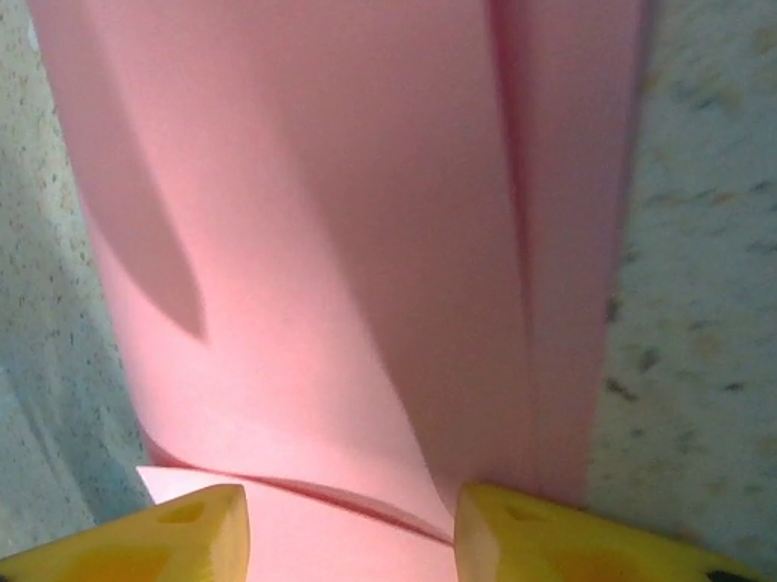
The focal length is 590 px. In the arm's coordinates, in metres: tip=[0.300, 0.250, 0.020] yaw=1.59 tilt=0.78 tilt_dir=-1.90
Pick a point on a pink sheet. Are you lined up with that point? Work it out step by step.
Pink sheet: pixel (276, 92)
Going straight down, the gripper lands at: (402, 481)
Error right in the image ≈ -0.025 m
Error up in the image ≈ 0.065 m
Image right, in the arm's axes = (cos(yaw), sin(yaw)) = (cos(1.59), sin(1.59)) = (-0.019, 1.000)
Image up, in the arm's axes = (-sin(yaw), cos(yaw)) = (-1.000, -0.019)
Move = error right * image right + error up * image up = -0.025 * (-0.019, 1.000) + 0.065 * (-1.000, -0.019) = (-0.065, -0.026) m
New position = tip + move = (0.300, 0.250) + (-0.065, -0.026) = (0.235, 0.224) m
Distance to move = sqrt((-0.065)^2 + (-0.026)^2) = 0.070 m
Lined up (within 0.02 m)? 0.070 >= 0.02, so no
